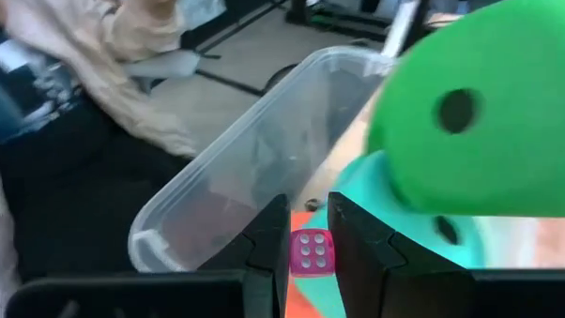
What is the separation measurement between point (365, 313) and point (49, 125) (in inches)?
27.67

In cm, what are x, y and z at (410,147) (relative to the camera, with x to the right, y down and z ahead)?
(5.4, -0.5, 12.8)

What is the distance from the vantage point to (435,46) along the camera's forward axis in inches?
4.87

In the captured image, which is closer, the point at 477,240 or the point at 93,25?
the point at 477,240

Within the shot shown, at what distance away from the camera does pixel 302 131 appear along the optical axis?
0.31 metres

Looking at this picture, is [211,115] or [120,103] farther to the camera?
[211,115]

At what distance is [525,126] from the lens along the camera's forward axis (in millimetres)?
97

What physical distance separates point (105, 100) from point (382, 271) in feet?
2.50

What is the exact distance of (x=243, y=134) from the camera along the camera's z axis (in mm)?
229

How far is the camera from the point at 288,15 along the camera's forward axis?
2.263ft

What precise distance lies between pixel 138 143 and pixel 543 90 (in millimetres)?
764

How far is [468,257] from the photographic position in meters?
0.15

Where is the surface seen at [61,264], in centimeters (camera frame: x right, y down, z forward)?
(-38.3, 18.2, 52.9)

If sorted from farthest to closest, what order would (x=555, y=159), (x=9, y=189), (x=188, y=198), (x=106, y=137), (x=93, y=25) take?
(x=106, y=137), (x=93, y=25), (x=9, y=189), (x=188, y=198), (x=555, y=159)

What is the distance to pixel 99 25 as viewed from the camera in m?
0.64

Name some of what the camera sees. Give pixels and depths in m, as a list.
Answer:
- tiny pink die [313, 251]: 0.092 m

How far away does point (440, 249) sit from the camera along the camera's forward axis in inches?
5.71

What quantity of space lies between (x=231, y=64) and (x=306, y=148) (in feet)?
6.59
